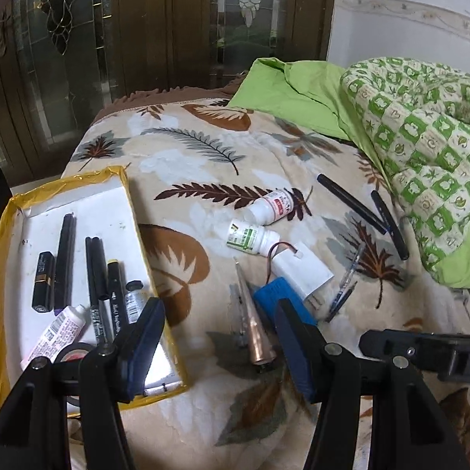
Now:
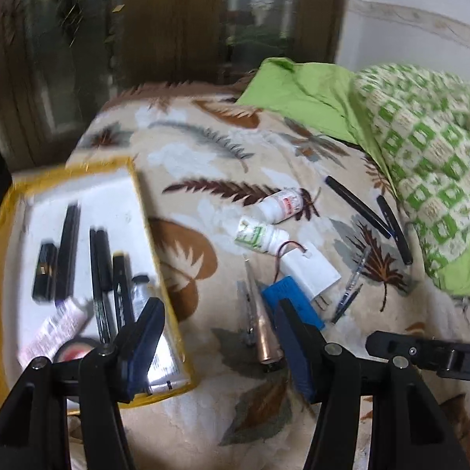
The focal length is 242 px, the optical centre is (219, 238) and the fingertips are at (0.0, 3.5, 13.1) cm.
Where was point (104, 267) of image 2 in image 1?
[100, 275]
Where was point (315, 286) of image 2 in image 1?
[307, 286]
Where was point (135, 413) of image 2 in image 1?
[132, 414]
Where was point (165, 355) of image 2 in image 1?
[161, 357]
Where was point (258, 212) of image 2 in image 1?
[249, 214]
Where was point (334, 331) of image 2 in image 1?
[328, 330]
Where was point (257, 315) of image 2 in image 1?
[248, 317]
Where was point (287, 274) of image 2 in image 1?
[279, 275]
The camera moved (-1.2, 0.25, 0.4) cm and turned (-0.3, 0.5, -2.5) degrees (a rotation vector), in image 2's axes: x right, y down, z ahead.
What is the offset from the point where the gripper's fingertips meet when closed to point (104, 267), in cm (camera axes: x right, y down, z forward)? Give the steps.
Match in image 1: (100, 275)
Lens distortion: too large to triangulate
Estimated depth ≈ 22.3 cm
Right of the camera ≈ -11.5 cm
Down from the camera ≈ 3.0 cm
From the fingertips = (right, down, depth) - fingertips = (-11.5, 3.0, 22.3) - (0.0, 3.5, 13.1) = (-11.5, -0.5, 9.2) cm
Would the fingertips close on that exact spot? no
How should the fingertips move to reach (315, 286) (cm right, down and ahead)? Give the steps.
Match in image 1: (307, 286)
Lens distortion: too large to triangulate
Estimated depth ≈ 22.0 cm
Right of the camera ≈ 9.4 cm
Down from the camera ≈ 4.7 cm
From the fingertips = (right, down, depth) - fingertips = (9.4, 4.7, 22.0) - (0.0, 3.5, 13.1) = (9.4, 1.2, 8.9) cm
Would the fingertips close on that exact spot? no
